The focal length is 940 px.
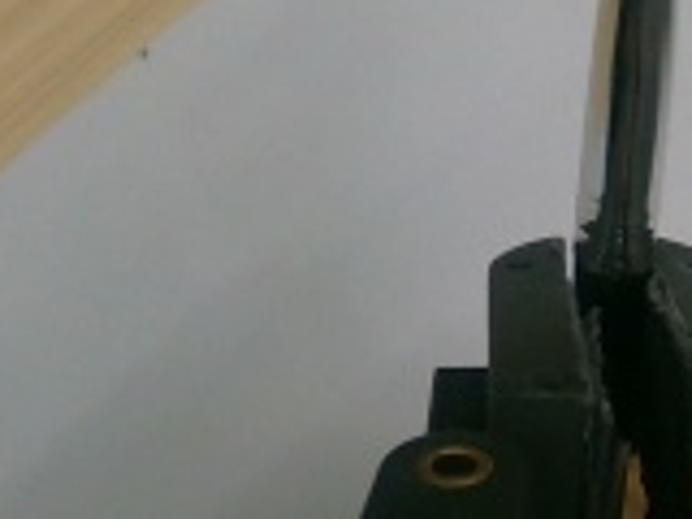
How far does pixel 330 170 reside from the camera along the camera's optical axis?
0.24m

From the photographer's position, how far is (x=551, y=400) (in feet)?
0.26

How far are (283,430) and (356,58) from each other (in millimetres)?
100

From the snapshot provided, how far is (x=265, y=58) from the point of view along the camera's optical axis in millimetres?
254

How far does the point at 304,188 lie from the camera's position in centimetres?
23.9

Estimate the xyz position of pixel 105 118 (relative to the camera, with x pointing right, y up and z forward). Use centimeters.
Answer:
(-5.8, 3.5, 24.9)

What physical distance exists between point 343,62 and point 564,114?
0.197 feet

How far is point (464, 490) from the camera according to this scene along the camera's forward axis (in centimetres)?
7.0

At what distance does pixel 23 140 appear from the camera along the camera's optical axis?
27.1 centimetres

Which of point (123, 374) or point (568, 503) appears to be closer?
point (568, 503)

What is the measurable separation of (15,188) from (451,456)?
0.19m

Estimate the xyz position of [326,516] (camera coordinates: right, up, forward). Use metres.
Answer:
(-0.003, -0.056, 0.209)

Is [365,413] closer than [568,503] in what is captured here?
No

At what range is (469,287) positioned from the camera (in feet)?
0.74

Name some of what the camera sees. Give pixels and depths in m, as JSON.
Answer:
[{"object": "black stick", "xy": [633, 41], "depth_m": 0.087}]

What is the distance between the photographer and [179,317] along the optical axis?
0.747 feet

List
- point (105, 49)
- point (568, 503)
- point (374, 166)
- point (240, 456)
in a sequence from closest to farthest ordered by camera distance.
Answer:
point (568, 503) → point (240, 456) → point (374, 166) → point (105, 49)

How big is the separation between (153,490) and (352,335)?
0.178 feet
